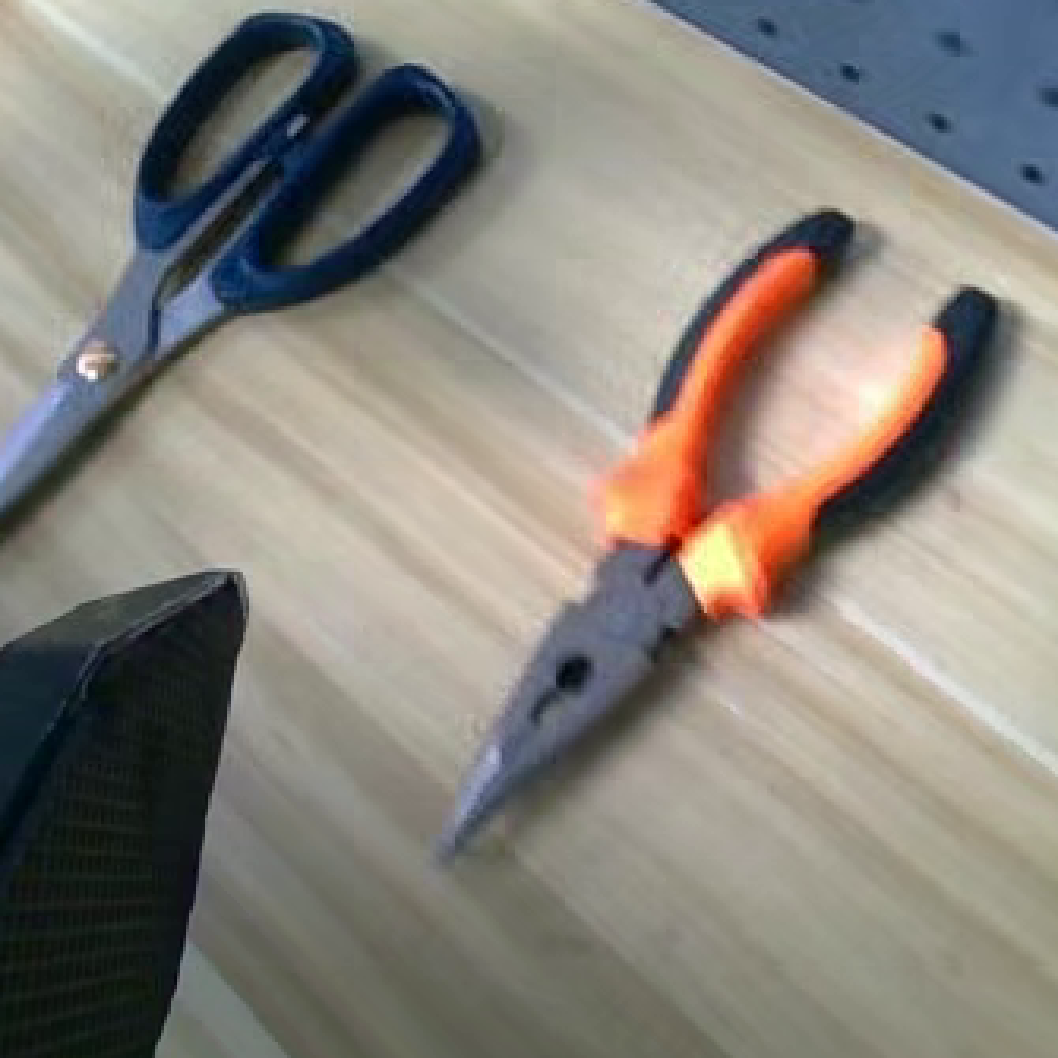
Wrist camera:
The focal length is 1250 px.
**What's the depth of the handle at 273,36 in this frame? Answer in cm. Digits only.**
33.0

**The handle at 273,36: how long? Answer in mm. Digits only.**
74

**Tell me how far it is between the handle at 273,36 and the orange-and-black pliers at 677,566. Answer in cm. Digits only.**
18.7

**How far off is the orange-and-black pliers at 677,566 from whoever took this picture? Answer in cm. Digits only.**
25.0

